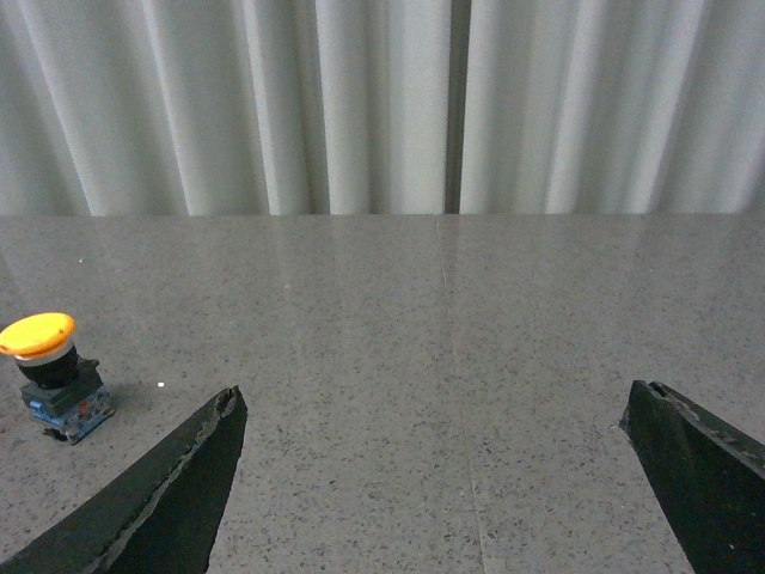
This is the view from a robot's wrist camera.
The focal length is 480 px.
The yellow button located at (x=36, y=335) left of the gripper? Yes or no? yes
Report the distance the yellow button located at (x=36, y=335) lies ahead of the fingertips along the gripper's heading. 14.4 centimetres
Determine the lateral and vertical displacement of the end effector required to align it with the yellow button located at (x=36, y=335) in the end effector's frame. left: 20.6 centimetres, down: 8.6 centimetres
